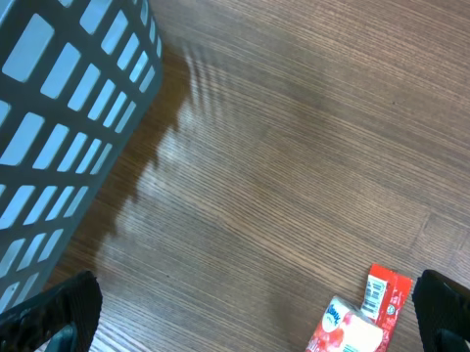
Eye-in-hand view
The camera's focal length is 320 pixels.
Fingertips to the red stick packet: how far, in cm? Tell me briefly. It's 21.6 centimeters.
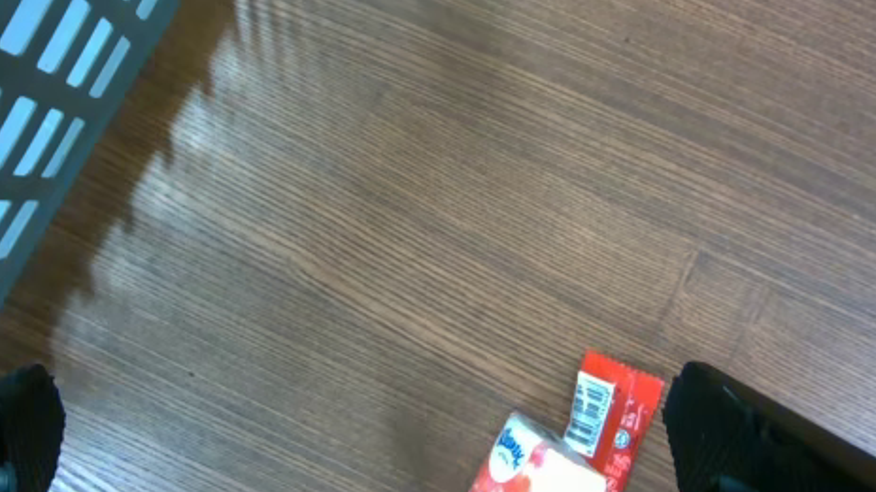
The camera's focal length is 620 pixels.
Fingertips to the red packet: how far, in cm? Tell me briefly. It's 22.1 centimeters.
